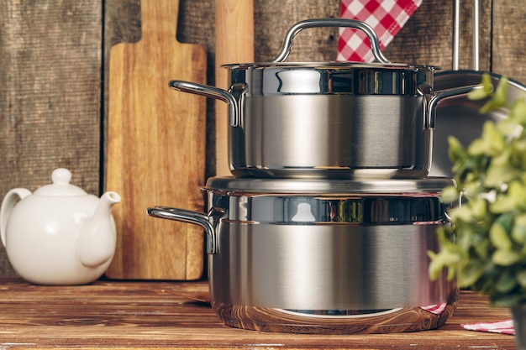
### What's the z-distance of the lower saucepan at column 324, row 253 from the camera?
Roughly 42.8 in from the viewpoint.

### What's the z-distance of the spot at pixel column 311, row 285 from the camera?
Roughly 42.8 in from the viewpoint.

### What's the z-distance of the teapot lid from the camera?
Roughly 55.7 in from the viewpoint.

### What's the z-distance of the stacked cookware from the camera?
Roughly 43.1 in from the viewpoint.

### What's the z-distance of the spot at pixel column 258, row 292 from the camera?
Roughly 43.5 in from the viewpoint.

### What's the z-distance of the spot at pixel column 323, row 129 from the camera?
Roughly 44.0 in from the viewpoint.

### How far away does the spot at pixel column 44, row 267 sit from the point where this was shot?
Around 54.6 in.

